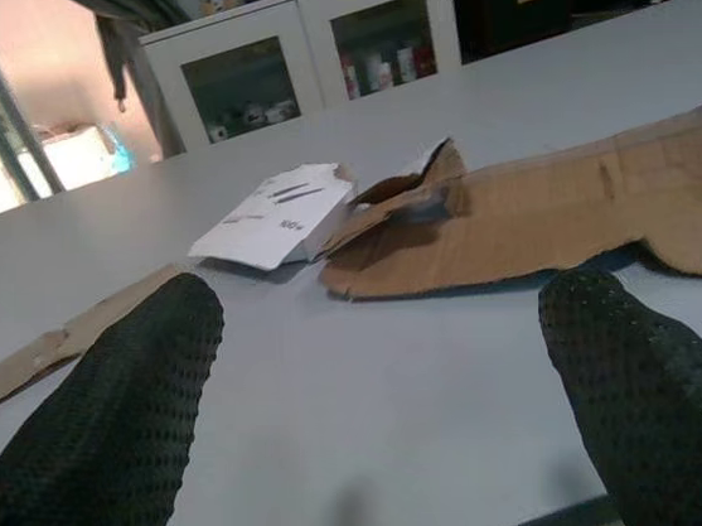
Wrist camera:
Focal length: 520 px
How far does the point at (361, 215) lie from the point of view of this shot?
Maybe 322 millimetres.

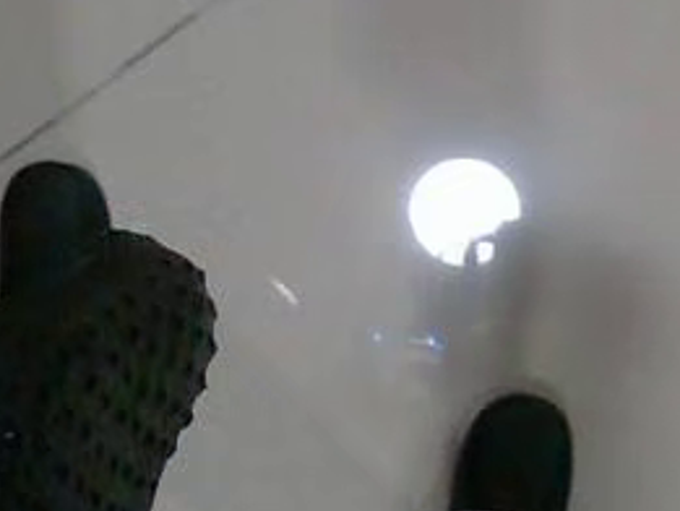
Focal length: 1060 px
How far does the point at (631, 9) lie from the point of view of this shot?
Maybe 585 millimetres.

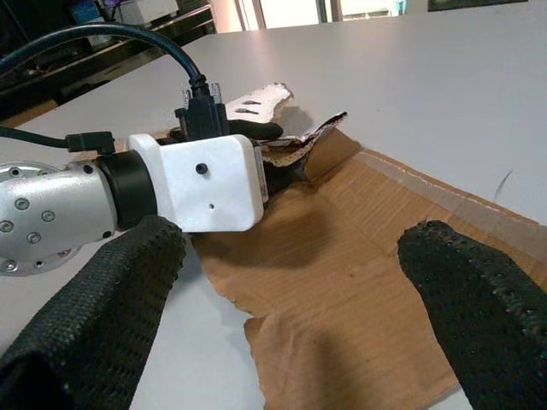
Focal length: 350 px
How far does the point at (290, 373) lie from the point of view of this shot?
Maybe 147 millimetres.

